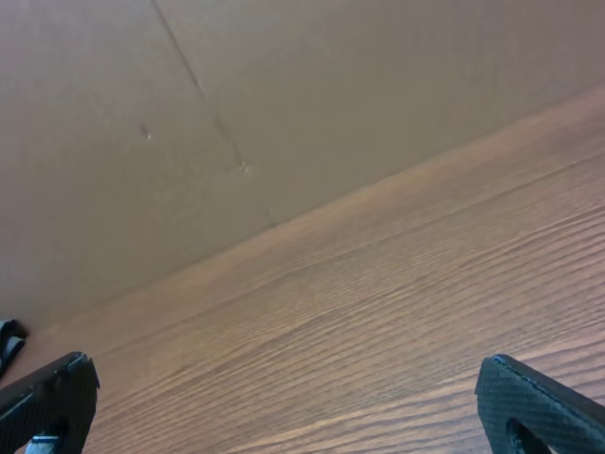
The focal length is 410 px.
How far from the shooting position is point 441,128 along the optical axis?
1.926 ft

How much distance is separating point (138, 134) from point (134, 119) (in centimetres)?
2.2

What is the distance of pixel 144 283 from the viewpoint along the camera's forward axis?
2.270 feet

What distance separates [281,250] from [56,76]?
0.38 m

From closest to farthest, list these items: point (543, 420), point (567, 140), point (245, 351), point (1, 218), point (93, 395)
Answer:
point (543, 420), point (93, 395), point (245, 351), point (567, 140), point (1, 218)

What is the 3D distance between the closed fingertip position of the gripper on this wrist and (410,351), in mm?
254

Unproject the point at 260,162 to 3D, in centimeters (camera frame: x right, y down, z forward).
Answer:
(-6.3, -9.5, 59.9)

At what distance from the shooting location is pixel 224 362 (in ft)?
1.37

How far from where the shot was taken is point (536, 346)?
0.28 metres

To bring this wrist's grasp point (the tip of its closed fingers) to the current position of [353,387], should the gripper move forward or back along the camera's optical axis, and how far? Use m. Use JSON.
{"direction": "forward", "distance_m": 0.224}

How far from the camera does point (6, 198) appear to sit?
608mm

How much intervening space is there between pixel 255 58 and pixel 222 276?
0.30 meters

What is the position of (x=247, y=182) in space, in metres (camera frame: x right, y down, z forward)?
(-0.083, -0.067, 0.614)

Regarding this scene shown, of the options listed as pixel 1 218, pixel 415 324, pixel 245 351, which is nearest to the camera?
pixel 415 324

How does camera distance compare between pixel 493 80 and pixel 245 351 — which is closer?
pixel 245 351

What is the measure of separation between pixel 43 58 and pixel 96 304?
16.05 inches

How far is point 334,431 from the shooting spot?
0.29 metres

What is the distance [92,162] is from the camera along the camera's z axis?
0.59 meters

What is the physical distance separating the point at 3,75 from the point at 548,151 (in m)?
0.69

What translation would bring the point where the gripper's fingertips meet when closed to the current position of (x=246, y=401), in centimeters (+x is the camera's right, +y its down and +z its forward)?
(-4.6, 11.9, 26.3)

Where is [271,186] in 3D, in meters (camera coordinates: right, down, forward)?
(-0.048, -0.062, 0.618)

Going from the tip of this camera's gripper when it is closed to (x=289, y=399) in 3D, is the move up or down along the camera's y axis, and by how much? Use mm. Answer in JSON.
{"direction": "down", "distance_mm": 108}

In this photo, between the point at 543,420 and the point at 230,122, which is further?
the point at 230,122

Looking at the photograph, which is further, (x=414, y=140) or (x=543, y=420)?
(x=414, y=140)

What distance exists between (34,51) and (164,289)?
1.230 feet

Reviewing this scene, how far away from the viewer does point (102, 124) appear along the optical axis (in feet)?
1.84

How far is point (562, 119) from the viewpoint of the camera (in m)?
0.52
